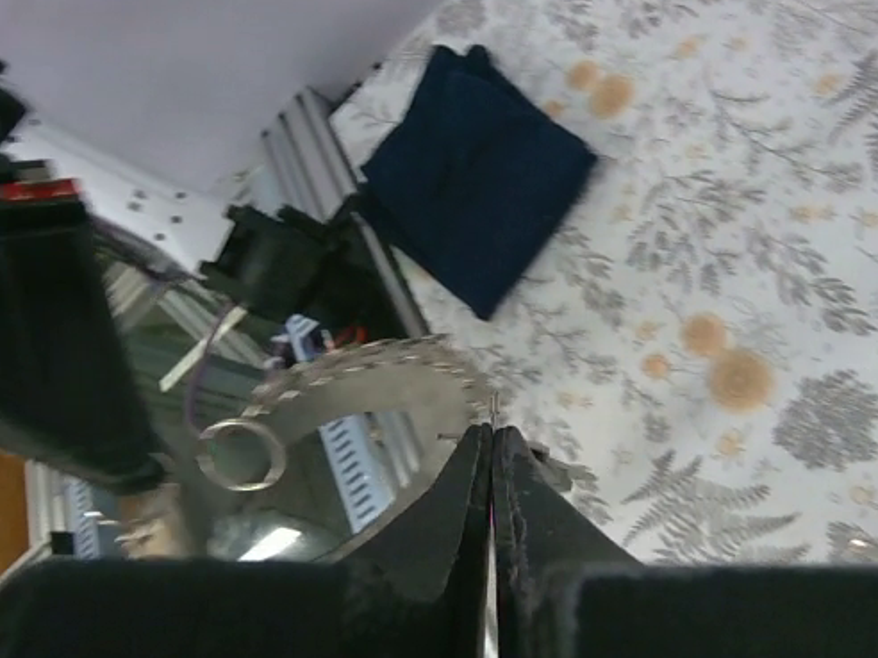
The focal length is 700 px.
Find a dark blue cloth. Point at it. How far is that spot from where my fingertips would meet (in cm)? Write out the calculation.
Where the fingertips would meet: pixel (495, 436), depth ≈ 14.9 cm
Dark blue cloth: pixel (475, 179), depth ≈ 57.3 cm
Ahead = object depth − fingertip depth = 57.3 − 14.9 = 42.4 cm
Right of the fingertips ≈ -1.8 cm
Down from the fingertips ≈ -15.8 cm
Straight-line distance = √(ahead² + right² + down²) = √(42.4² + (-1.8)² + (-15.8)²) = 45.3 cm
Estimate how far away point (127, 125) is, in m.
0.750
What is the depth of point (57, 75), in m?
0.683
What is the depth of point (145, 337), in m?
0.822
